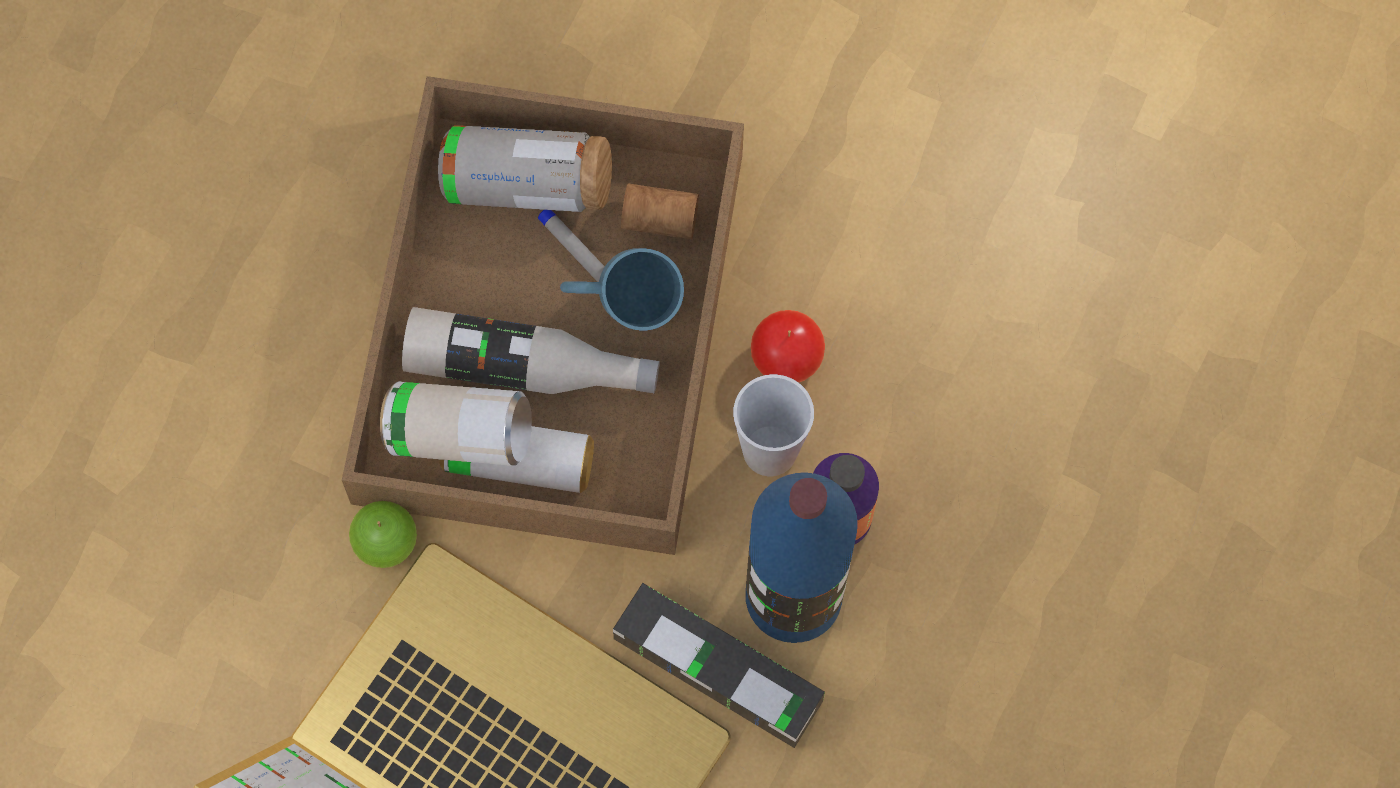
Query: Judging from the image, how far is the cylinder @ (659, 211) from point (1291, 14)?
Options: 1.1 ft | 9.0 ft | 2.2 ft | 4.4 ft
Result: 2.2 ft
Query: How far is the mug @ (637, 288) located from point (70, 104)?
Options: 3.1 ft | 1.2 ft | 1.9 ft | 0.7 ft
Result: 1.9 ft
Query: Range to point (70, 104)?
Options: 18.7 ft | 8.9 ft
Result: 8.9 ft
